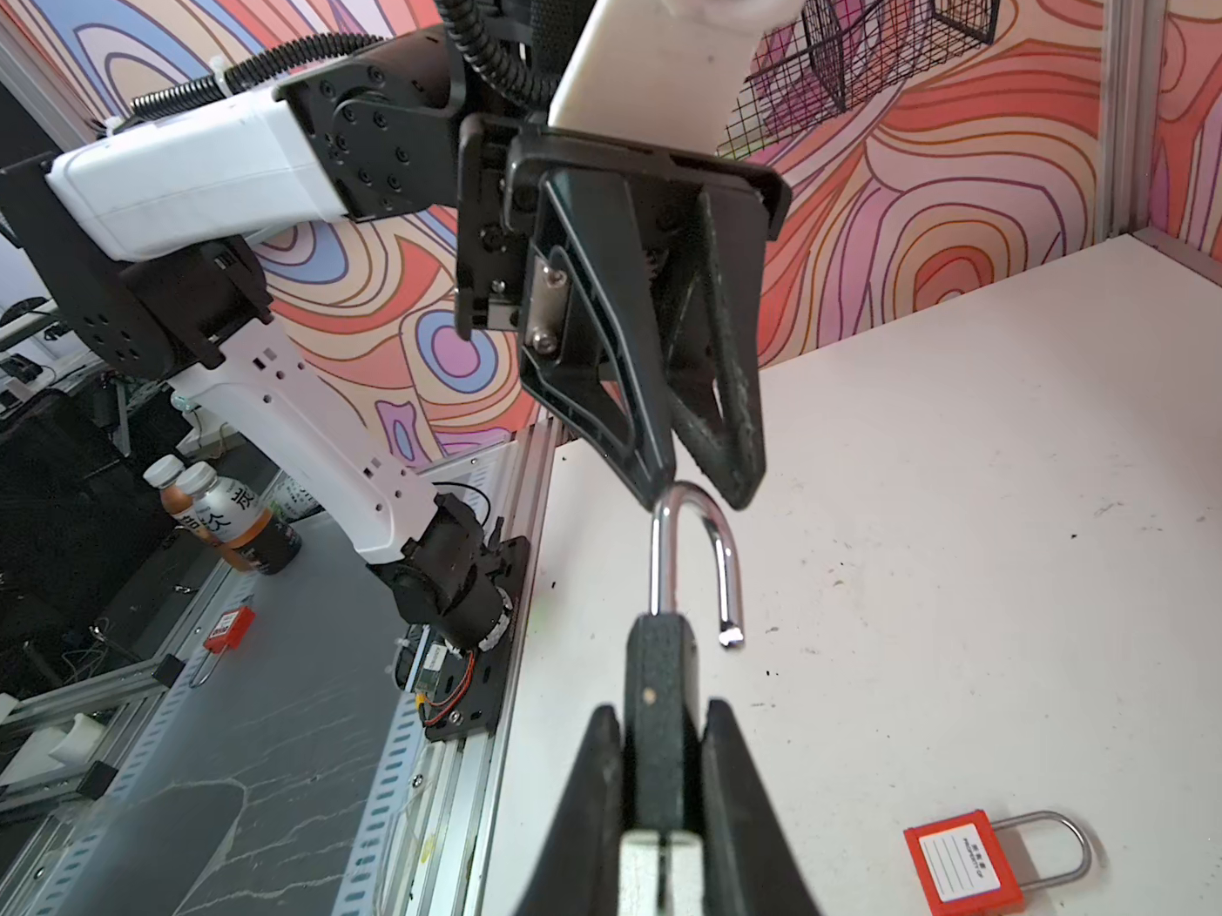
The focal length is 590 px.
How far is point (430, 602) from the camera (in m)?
0.488
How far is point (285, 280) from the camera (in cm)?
71.6
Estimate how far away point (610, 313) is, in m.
0.134
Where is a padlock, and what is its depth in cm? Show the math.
Position in the image: (968, 879)
Opposite edges: (920, 881), (1086, 837)
Apparent size = √((1086 - 920)² + (881 - 837)²) = 172 px
Actual size ≈ 9.3 cm
Depth = focal length · actual size / apparent size = 590 · 9.3 / 172 = 31.9 cm
